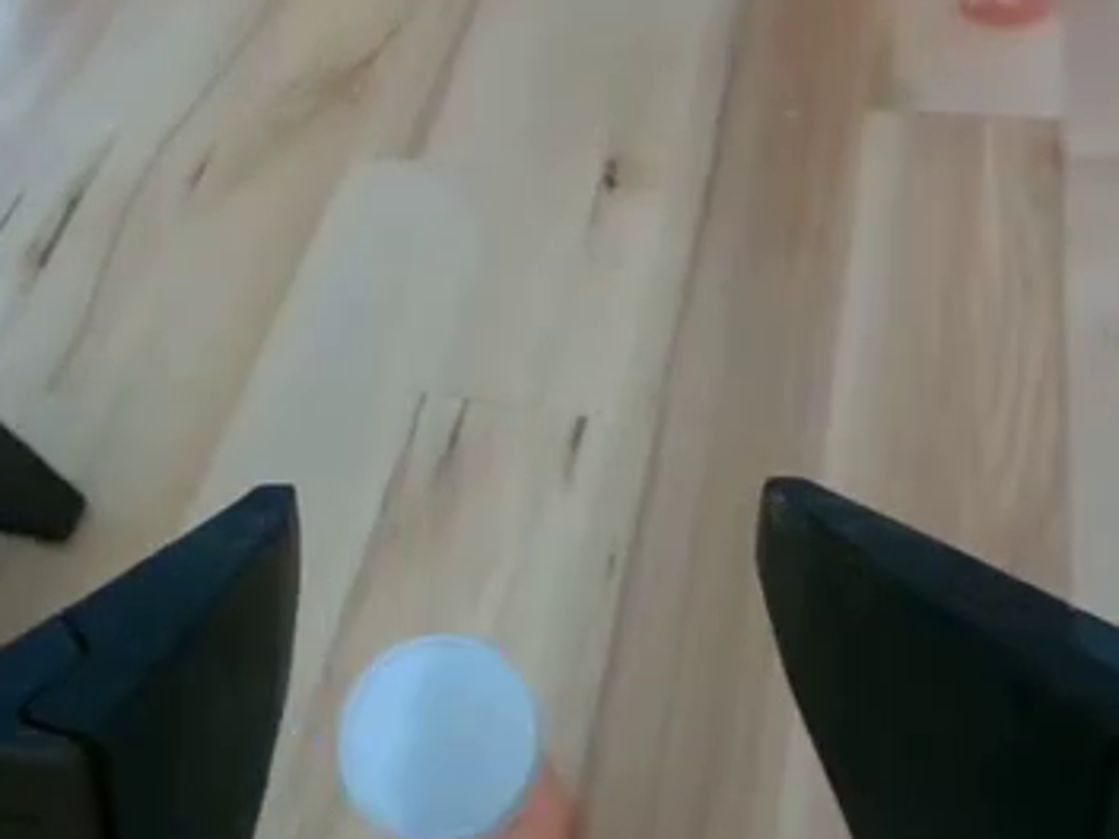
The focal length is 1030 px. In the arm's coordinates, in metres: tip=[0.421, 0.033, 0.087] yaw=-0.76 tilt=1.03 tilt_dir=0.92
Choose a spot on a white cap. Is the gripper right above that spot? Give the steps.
White cap: pixel (440, 738)
Spot straight below the gripper: (596, 779)
Offset right in the image: about -0.017 m
Offset up in the image: about -0.010 m (measured parallel to the ground, though from here the point appears above the landing spot)
Image right, in the arm's axes = (cos(yaw), sin(yaw)) = (cos(-0.76), sin(-0.76)) = (0.725, -0.689)
Image up, in the arm's axes = (-sin(yaw), cos(yaw)) = (0.689, 0.725)
Move = offset right * image right + offset up * image up = -0.017 * (0.725, -0.689) + (-0.010) * (0.689, 0.725) = (-0.019, 0.004) m
New position = tip + move = (0.421, 0.033) + (-0.019, 0.004) = (0.402, 0.037) m
Distance to move = sqrt((-0.019)^2 + 0.004^2) = 0.019 m
Lined up (within 0.02 m)? 0.019 < 0.02, so yes
